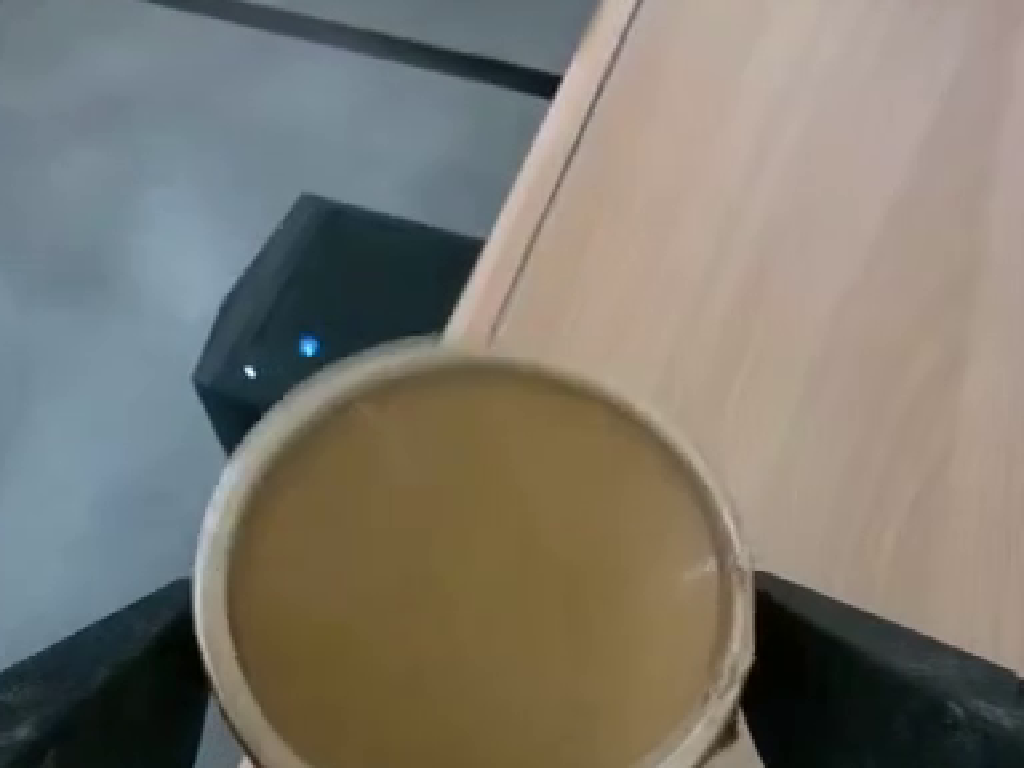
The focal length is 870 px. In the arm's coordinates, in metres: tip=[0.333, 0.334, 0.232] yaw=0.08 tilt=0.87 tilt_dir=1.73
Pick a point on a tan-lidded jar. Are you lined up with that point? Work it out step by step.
Tan-lidded jar: pixel (476, 572)
Spot straight below the gripper: (475, 611)
Offset right in the image ≈ 0.000 m
Offset up in the image ≈ -0.001 m
Image right, in the arm's axes = (cos(yaw), sin(yaw)) = (cos(0.08), sin(0.08)) = (0.997, 0.080)
Image up, in the arm's axes = (-sin(yaw), cos(yaw)) = (-0.080, 0.997)
Move = offset right × image right + offset up × image up = 0.000 × (0.997, 0.080) + (-0.001) × (-0.080, 0.997) = (0.000, -0.001) m
Goal = tip + move = (0.333, 0.334) + (0.000, -0.001) = (0.333, 0.333) m
Distance to move = √(0.000² + (-0.001)²) = 0.001 m
Lined up (within 0.02 m)? 0.001 < 0.02, so yes
